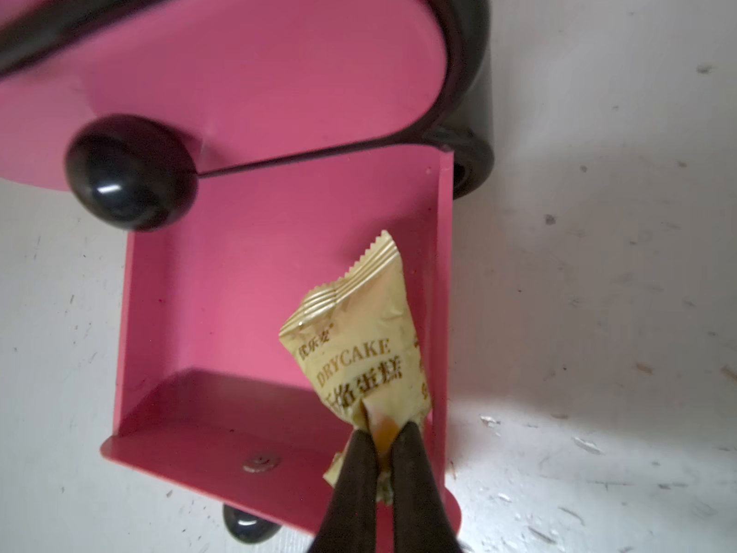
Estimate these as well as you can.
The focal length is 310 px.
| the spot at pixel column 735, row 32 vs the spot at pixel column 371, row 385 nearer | spot at pixel column 371, row 385 |
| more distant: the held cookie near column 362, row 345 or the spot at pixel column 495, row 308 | spot at pixel column 495, row 308 |
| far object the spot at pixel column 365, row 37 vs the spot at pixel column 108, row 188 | spot at pixel column 108, row 188 |
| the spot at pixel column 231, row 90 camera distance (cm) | 7.8 |
